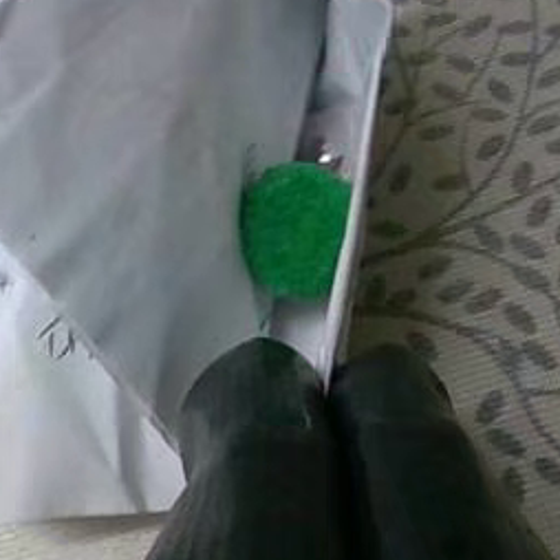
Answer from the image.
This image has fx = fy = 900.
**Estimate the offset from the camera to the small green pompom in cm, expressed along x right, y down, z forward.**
0.8, -1.6, 12.7

